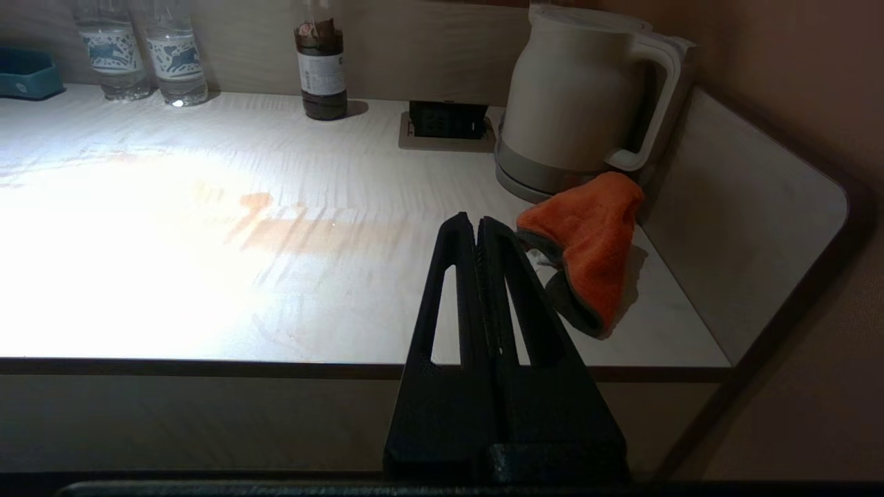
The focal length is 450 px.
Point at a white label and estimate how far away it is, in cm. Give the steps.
Position in the image: (320, 67)
Endpoints: (300, 75), (343, 72)
Size in the image = √((343 - 300)² + (75 - 72)²) = 43 px
Physical size ≈ 5.8 cm
Distance = focal length × physical size / size in the image = 450 × 5.8 / 43 = 60.7 cm
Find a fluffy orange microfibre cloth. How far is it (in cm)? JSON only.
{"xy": [578, 226], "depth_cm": 37.7}
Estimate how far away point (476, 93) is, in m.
0.708
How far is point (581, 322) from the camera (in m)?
0.358
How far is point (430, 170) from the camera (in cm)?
54.0
